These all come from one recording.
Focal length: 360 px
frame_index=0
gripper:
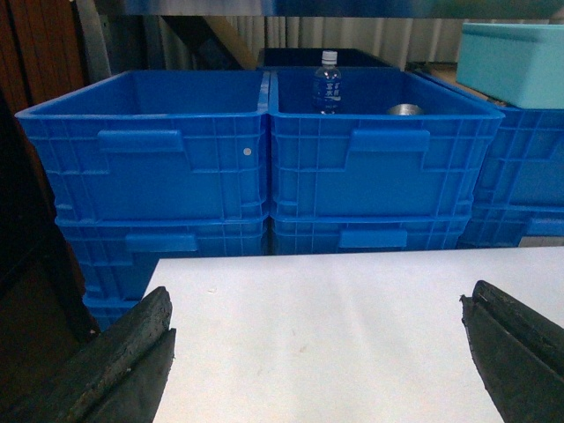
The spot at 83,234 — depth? around 52.3cm
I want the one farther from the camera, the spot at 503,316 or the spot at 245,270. the spot at 245,270
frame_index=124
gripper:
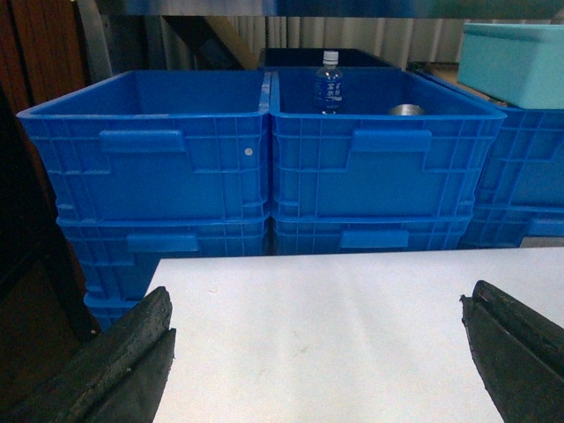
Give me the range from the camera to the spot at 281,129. around 46.1cm
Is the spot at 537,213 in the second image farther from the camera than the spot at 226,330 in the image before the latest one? yes
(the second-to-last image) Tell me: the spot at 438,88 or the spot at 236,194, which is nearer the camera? the spot at 236,194
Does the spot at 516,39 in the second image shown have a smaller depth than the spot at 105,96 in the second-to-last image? yes
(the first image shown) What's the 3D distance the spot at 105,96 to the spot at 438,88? around 60.3cm
